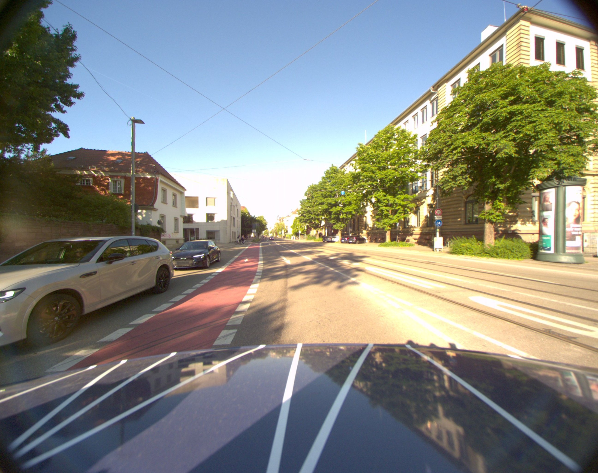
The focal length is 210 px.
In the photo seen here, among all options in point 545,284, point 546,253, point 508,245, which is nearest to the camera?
point 545,284

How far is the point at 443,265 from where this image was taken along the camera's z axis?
11.0 m

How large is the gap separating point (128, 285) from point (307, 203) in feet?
170

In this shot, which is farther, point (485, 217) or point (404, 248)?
point (404, 248)

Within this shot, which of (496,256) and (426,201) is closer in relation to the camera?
(496,256)

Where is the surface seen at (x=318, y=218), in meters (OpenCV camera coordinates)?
(5.08, -5.46, 56.91)

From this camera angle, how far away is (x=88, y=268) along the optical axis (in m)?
3.96

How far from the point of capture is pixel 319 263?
40.2 ft

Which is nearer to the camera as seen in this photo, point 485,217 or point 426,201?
point 485,217

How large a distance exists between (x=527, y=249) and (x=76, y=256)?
20607 millimetres

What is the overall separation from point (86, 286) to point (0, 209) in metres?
12.7

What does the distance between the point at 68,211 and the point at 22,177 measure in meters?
2.26

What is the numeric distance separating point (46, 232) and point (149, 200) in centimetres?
1214

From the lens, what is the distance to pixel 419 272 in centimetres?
925

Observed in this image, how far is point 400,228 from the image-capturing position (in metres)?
32.3

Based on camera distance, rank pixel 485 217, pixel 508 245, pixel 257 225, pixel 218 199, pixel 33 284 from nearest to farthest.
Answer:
1. pixel 33 284
2. pixel 508 245
3. pixel 485 217
4. pixel 218 199
5. pixel 257 225

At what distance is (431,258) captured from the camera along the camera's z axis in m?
14.9

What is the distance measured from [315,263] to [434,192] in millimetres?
22140

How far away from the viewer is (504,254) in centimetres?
1319

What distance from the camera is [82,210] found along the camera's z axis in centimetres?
1261

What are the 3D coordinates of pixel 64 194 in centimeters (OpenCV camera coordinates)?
(-1312, -246, 1167)

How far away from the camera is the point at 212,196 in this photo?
43587mm

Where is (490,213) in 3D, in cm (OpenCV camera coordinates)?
(1272, -171, 1403)
